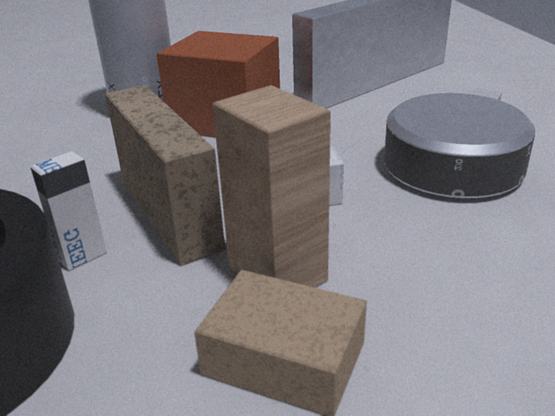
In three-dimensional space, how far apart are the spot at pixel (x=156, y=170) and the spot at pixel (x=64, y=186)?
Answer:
4.3 cm
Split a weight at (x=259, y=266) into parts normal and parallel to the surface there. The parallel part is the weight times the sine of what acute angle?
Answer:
90°
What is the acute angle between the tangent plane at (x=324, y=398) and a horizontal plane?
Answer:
90°
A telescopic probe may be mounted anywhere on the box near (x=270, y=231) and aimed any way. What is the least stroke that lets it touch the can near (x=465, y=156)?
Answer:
9.0 cm
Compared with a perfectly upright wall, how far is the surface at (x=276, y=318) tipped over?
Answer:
90°
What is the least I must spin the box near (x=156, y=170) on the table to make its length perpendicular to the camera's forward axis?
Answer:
61°
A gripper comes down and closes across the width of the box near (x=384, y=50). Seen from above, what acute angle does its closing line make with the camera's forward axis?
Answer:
41°
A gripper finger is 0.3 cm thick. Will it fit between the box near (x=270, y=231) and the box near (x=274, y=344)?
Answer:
Yes
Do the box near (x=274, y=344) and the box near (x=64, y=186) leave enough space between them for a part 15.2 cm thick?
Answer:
No
